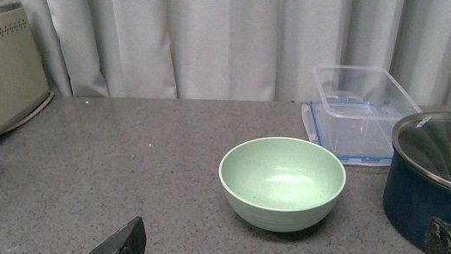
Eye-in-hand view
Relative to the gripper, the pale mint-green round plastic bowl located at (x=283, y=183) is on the right.
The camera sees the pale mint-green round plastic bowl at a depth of 435 mm.
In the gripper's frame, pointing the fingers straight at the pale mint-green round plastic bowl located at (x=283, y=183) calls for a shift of 32 mm to the right and 186 mm down.
